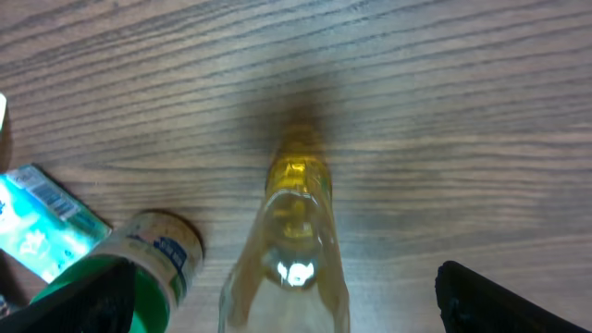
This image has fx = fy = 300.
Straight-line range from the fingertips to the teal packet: 0.197 m.
